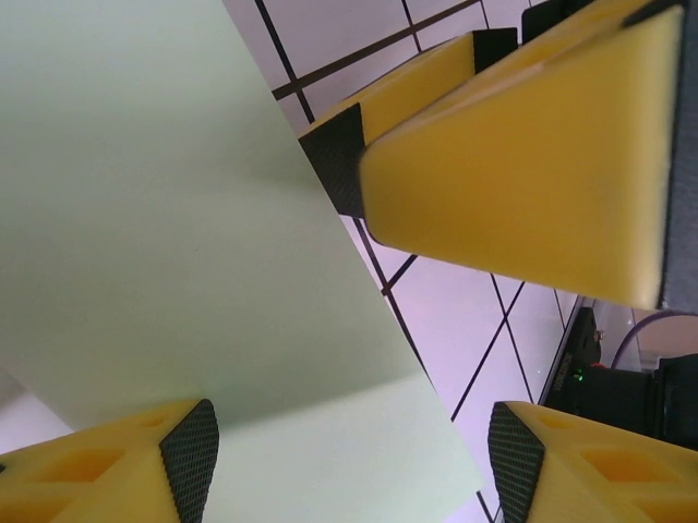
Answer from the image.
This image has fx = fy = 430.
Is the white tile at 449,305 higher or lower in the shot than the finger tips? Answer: Higher
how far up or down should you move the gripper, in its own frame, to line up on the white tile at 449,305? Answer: Down by 63 millimeters
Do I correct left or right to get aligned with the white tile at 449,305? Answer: Right
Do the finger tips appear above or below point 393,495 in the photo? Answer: Above
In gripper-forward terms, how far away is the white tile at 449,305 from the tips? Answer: 149 millimeters
